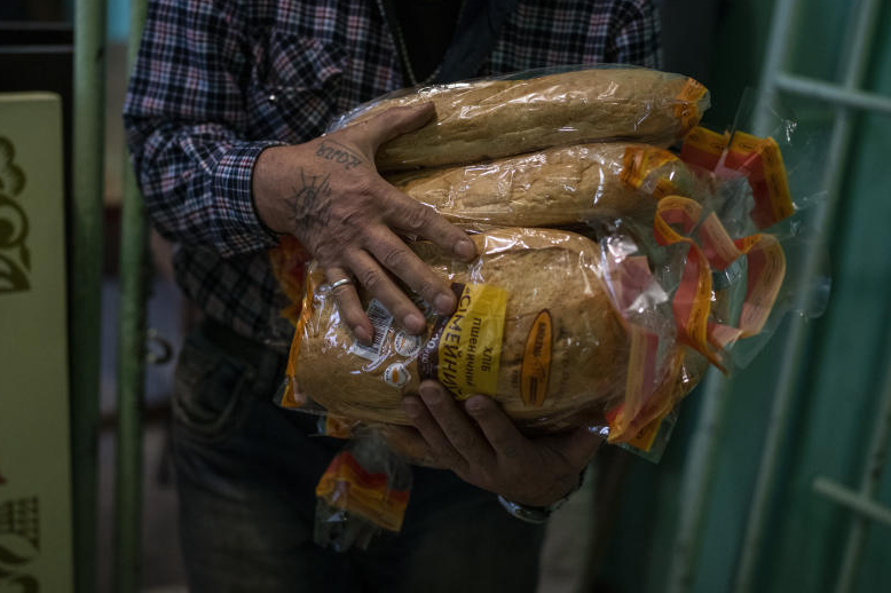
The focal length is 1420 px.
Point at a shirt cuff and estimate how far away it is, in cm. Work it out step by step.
Location: (239, 202)
Edge pixels: (238, 143), (241, 253)
Size in pixels = √((241 − 238)² + (253 − 143)²) = 110 px
Real size ≈ 9.1 cm
Depth = focal length × real size / size in pixels = 1420 × 9.1 / 110 = 117.5 cm
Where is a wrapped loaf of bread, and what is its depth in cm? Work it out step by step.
Location: (539, 116)
Edge pixels: (344, 123), (704, 95)
Size in pixels = √((704 − 344)² + (123 − 95)²) = 361 px
Real size ≈ 27.9 cm
Depth = focal length × real size / size in pixels = 1420 × 27.9 / 361 = 109.7 cm
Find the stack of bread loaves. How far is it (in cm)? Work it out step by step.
Location: (519, 240)
Edge pixels: (378, 419), (646, 69)
Size in pixels = √((646 − 378)² + (419 − 69)²) = 441 px
Real size ≈ 33.2 cm
Depth = focal length × real size / size in pixels = 1420 × 33.2 / 441 = 106.9 cm
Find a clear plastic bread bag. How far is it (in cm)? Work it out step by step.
Location: (578, 269)
Edge pixels: (285, 393), (817, 178)
Size in pixels = √((817 − 285)² + (393 − 178)²) = 574 px
Real size ≈ 42.9 cm
Depth = focal length × real size / size in pixels = 1420 × 42.9 / 574 = 106.1 cm
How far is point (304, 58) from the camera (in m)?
1.28
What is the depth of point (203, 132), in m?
1.24
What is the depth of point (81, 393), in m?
1.48
